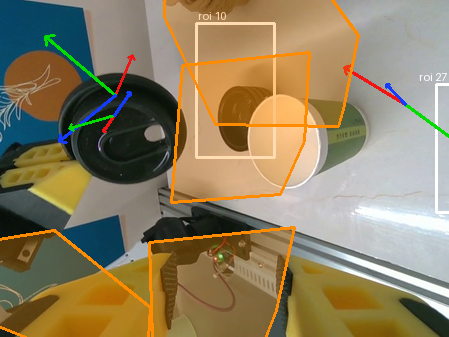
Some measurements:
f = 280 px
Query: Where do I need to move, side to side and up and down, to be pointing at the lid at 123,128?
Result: 7.0 centimeters to the left and 1.3 centimeters up
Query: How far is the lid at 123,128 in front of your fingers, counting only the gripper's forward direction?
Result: 10.8 centimeters
